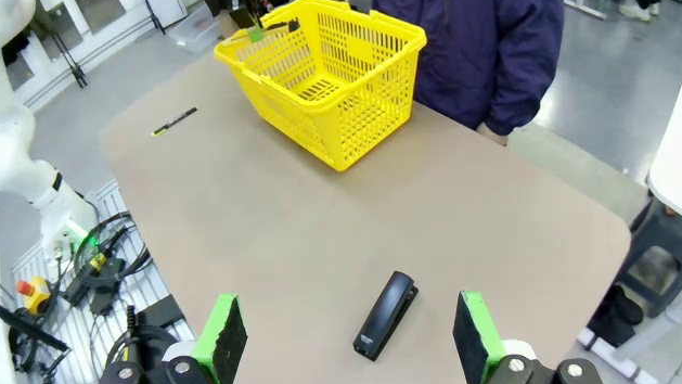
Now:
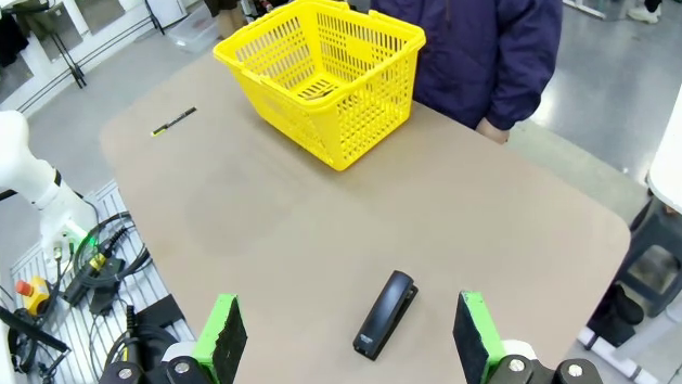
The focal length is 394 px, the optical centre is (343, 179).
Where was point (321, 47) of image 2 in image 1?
[322, 47]
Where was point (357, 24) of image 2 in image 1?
[358, 24]
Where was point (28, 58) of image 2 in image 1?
[29, 57]
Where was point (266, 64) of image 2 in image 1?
[266, 64]
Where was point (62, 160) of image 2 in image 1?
[62, 159]
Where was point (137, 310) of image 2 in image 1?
[137, 310]
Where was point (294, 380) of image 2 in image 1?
[294, 380]
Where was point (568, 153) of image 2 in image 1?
[568, 153]
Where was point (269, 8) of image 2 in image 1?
[270, 8]
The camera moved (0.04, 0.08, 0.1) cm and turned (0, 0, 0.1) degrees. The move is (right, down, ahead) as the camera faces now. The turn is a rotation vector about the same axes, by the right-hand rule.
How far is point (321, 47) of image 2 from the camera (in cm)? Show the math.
Same point in image 1: (322, 47)
Lens distortion: small
With the camera's turn undone = (322, 47) rotated by (0, 0, -0.1) degrees = (322, 47)
Parallax in x = 322 - 321 = 1 px, too small to triangulate
Estimated depth ≈ 85.8 cm
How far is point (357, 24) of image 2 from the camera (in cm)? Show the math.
Same point in image 1: (358, 24)
Lens distortion: too large to triangulate
Estimated depth ≈ 72.6 cm
